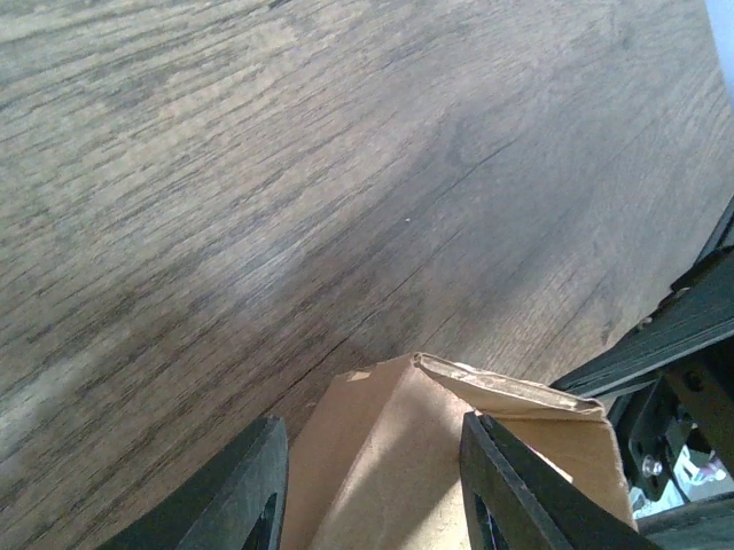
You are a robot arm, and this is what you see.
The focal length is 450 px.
Find the depth of pixel (332, 455). Give it in centimeters. Number only.

10.7

Find out if pixel (608, 155) is farther than 20 centimetres from the camera
Answer yes or no.

yes

Tell me the distance from the viewpoint to pixel (540, 486). Give it in centimeters. Number only.

6.1

I'd like to know how much farther pixel (215, 221) is than pixel (236, 453) from where the camera is. Give it in centimeters. Number only.

8.4

camera to pixel (477, 400) distance pls
Give it in centimeters. Number only.

10.7

What is the depth value of pixel (115, 311)? Give it in centimeters. Number only.

14.0

